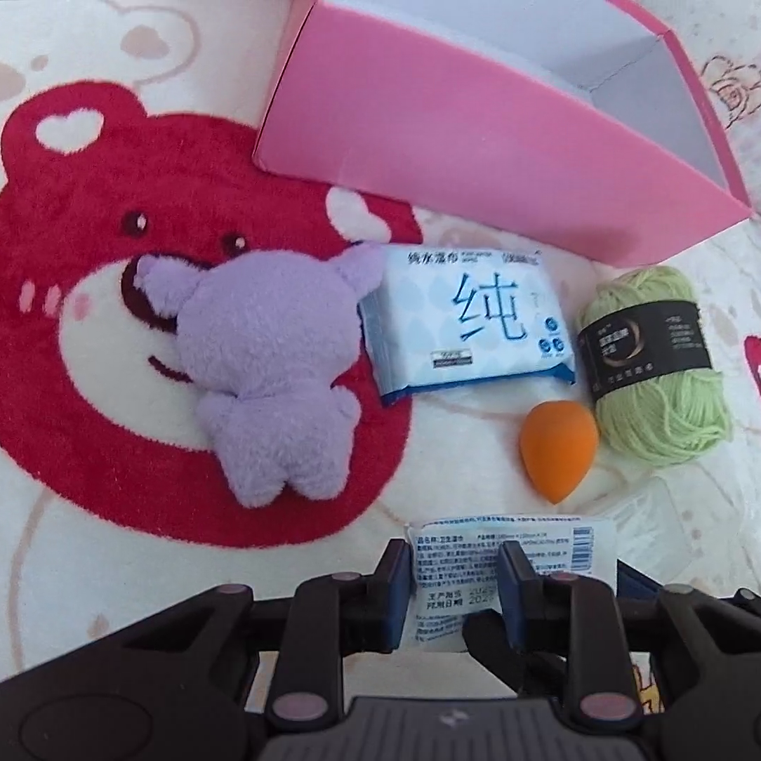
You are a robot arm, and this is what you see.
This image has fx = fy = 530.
(1) Suppose the picture is drawn on a screen starting at its top row. Which shows up first, the blue-and-white wet wipes pack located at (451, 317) or the orange egg-shaped makeup sponge?
Solution: the blue-and-white wet wipes pack
(2) Because of the orange egg-shaped makeup sponge, which side of the frame is the risky lane, right or left?
Solution: right
